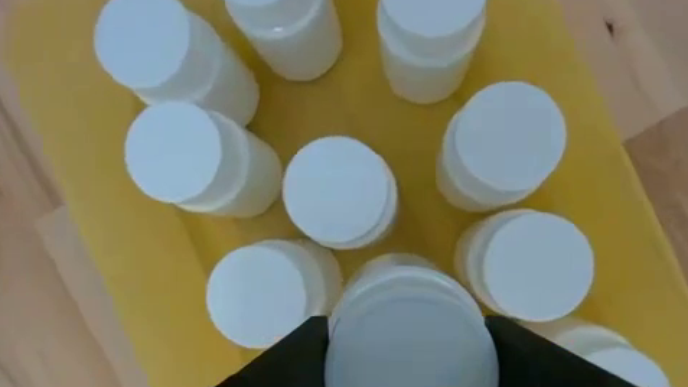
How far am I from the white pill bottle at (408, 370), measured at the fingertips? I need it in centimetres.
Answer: approximately 1.7 centimetres
